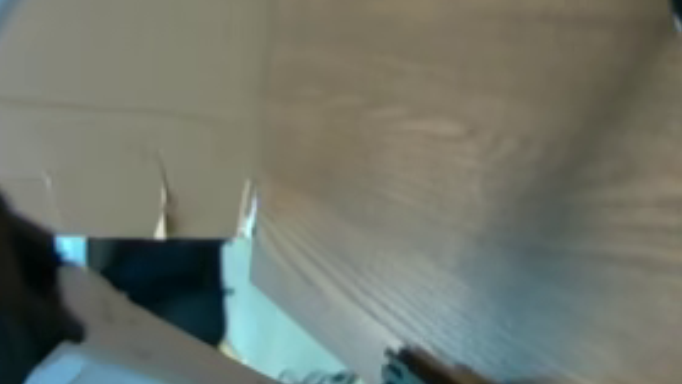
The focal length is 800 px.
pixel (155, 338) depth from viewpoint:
40 centimeters
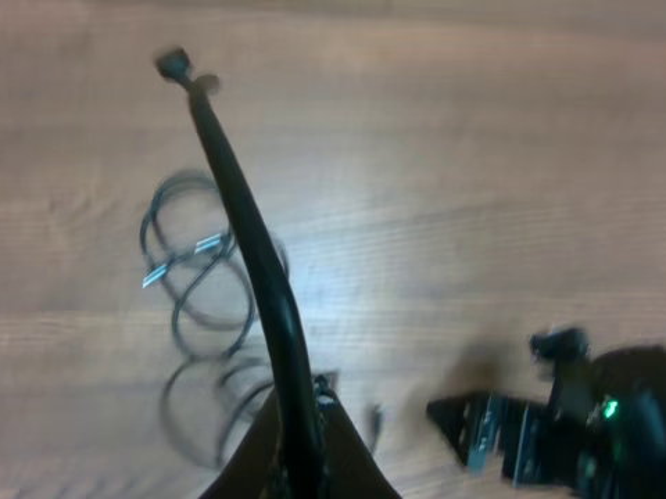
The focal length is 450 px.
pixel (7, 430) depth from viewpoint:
41 centimeters
